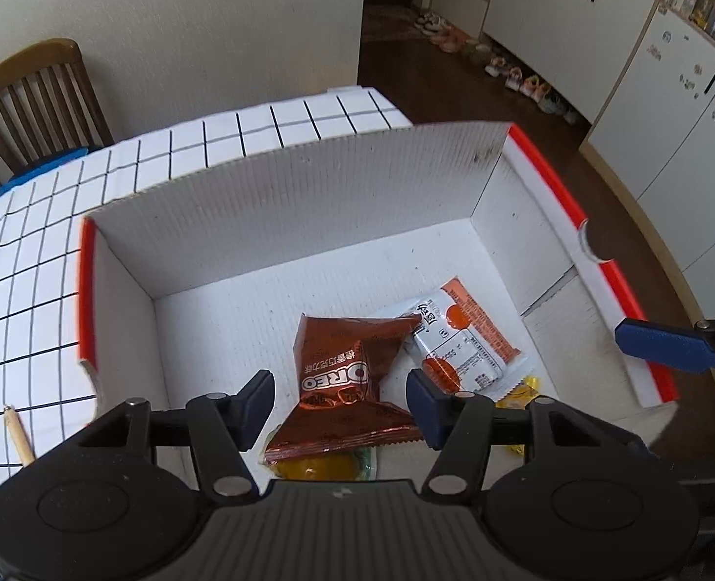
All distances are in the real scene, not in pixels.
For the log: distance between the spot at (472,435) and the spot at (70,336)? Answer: Just about 11.6 in.
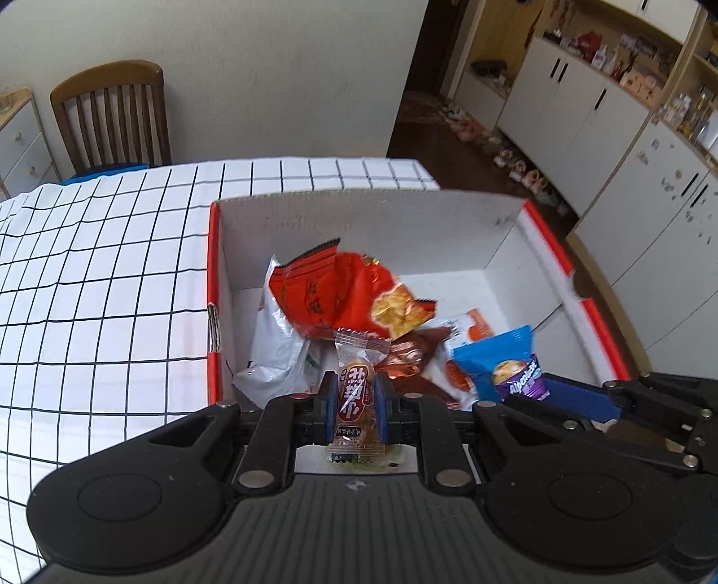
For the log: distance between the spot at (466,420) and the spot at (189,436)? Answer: Just about 3.1 in.
